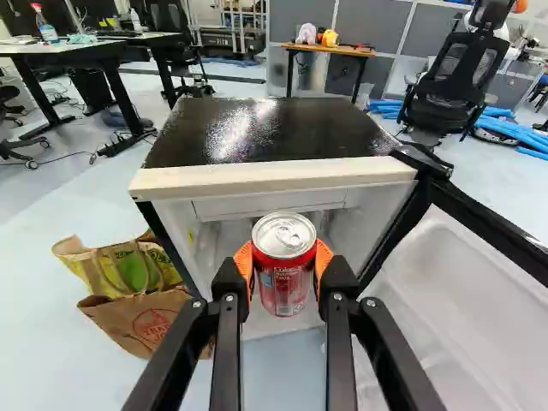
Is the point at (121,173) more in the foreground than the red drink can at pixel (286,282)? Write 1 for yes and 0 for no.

0

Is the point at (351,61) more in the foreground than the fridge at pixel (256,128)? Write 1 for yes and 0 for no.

0

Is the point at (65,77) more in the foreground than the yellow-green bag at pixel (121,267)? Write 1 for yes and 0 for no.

0

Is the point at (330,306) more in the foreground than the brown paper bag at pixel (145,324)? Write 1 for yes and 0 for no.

1

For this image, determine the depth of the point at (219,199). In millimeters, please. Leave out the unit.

339

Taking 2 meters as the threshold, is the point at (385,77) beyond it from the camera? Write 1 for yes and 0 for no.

1

